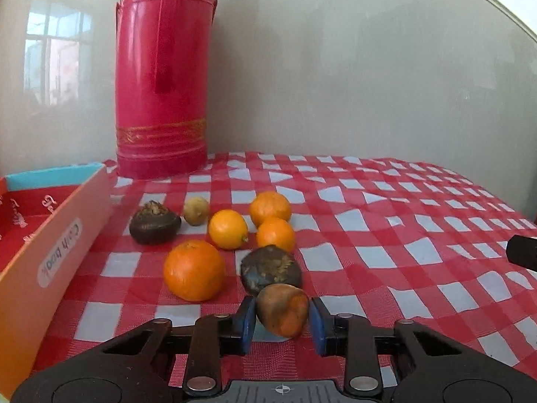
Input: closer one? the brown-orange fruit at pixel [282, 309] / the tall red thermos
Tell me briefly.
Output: The nearer one is the brown-orange fruit.
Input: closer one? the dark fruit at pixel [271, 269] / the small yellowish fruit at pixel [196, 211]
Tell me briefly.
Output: The nearer one is the dark fruit.
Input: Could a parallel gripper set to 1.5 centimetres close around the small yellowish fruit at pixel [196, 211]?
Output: No
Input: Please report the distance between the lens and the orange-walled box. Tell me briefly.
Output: Maybe 13.9 centimetres.
